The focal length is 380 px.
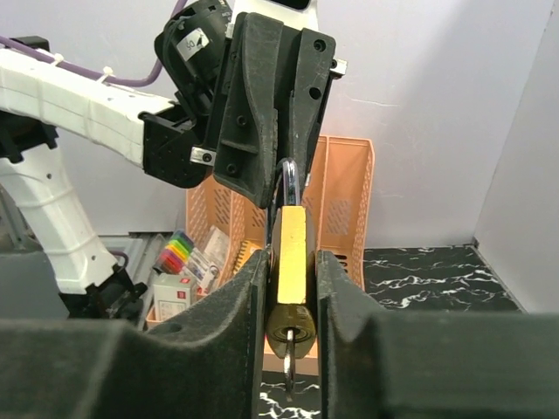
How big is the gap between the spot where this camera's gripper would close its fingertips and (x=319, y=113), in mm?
118

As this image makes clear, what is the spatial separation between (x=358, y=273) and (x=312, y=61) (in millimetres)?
529

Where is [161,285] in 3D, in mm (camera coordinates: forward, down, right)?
(561, 109, -169)

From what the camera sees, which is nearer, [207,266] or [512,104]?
[207,266]

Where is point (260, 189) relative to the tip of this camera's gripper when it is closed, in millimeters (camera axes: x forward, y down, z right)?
(28, -28, -14)

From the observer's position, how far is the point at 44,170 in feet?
1.528

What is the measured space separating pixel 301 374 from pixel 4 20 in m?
0.745

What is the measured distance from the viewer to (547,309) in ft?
2.214

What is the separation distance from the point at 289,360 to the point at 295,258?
0.032 m

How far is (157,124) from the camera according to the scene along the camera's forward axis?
339mm

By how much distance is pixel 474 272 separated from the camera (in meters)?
0.800

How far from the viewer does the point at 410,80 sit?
721mm

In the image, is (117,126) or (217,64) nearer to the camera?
(217,64)

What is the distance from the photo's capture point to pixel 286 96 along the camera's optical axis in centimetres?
21.7

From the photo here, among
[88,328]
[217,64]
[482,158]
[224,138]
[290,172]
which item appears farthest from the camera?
[482,158]

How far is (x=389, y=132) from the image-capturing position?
0.774m

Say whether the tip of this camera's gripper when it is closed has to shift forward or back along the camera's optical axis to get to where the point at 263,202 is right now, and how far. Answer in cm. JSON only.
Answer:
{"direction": "forward", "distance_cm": 2.8}

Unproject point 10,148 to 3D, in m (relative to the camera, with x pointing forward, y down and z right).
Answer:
(0.433, -0.065, -0.289)

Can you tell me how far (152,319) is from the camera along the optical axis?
57.4 cm

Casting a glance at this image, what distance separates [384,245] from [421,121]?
296mm

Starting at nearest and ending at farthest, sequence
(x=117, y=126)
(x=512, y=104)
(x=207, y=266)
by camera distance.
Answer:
(x=117, y=126) → (x=207, y=266) → (x=512, y=104)

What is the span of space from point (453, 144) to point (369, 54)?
0.278 m

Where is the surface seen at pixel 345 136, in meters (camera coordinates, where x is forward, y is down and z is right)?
(0.776, -0.151, 0.137)

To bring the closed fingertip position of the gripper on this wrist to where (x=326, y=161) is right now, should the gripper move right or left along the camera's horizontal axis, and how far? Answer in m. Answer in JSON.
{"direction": "right", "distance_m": 0.080}

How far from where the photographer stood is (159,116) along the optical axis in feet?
1.148

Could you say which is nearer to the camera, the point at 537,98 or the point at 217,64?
the point at 217,64

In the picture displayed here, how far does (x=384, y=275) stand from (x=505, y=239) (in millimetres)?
291
